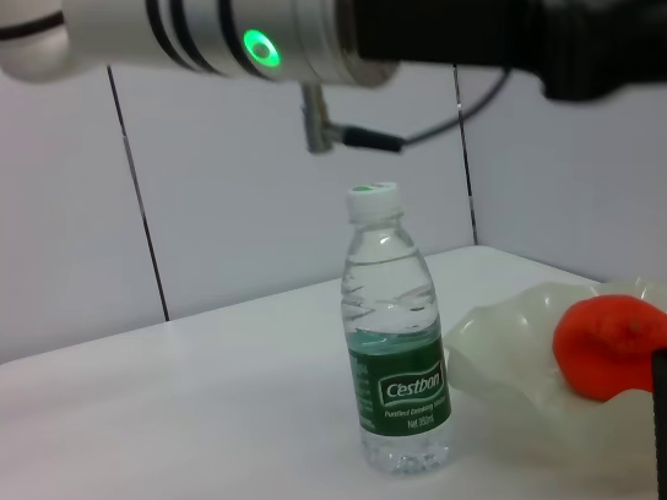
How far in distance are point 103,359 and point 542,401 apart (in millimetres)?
457

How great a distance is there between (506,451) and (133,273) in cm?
52.8

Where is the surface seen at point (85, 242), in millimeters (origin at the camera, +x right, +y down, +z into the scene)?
(-275, -9, 841)

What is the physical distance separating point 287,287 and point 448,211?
23.3 centimetres

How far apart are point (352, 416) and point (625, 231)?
1.104 feet

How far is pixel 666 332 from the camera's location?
1.579 ft

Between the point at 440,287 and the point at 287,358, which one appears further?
the point at 440,287

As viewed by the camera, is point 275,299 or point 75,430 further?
point 275,299

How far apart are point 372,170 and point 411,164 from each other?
0.05 meters

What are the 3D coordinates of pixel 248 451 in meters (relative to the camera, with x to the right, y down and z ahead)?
(-0.060, 0.142, 0.532)

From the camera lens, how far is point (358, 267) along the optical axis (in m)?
0.45

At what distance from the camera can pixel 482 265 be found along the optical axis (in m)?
0.88

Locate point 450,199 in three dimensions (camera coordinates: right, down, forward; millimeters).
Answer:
(153, -67, 964)

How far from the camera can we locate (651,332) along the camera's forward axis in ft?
1.57

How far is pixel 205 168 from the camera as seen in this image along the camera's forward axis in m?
0.87

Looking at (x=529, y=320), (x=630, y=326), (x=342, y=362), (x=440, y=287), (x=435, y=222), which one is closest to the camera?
(x=630, y=326)

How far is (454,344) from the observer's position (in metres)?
0.53

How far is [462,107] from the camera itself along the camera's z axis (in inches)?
36.79

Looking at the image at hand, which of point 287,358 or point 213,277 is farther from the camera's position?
point 213,277

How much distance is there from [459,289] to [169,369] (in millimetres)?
315

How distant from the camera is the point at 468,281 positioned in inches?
32.81

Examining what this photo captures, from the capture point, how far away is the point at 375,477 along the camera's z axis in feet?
1.54

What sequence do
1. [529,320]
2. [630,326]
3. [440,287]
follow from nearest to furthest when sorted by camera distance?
1. [630,326]
2. [529,320]
3. [440,287]
